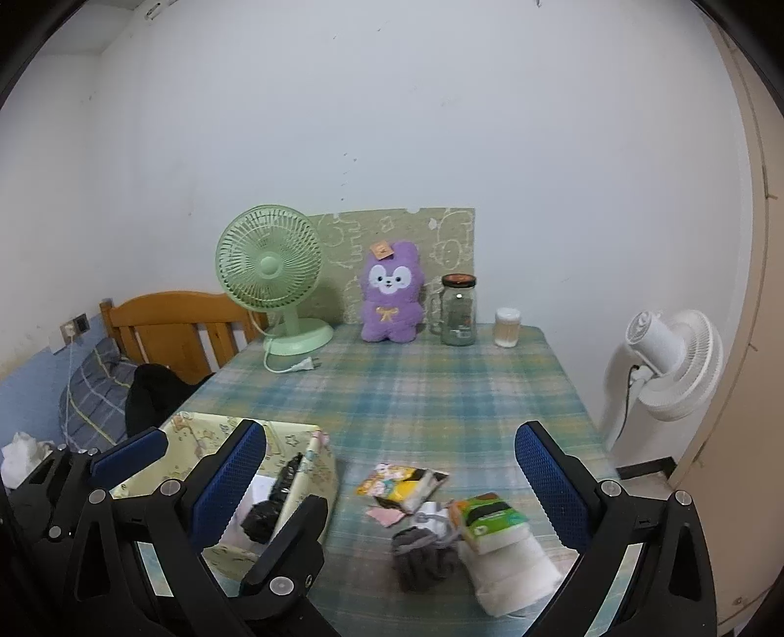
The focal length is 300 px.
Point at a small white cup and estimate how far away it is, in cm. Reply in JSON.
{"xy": [507, 329], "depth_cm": 59.4}
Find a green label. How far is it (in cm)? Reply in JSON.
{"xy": [495, 519], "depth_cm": 22.0}
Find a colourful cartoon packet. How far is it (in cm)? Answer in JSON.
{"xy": [400, 483], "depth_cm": 27.4}
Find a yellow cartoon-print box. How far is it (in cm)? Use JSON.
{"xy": [319, 470], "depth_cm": 25.9}
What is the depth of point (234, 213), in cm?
68.9
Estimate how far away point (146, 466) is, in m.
0.11
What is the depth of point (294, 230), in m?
0.52
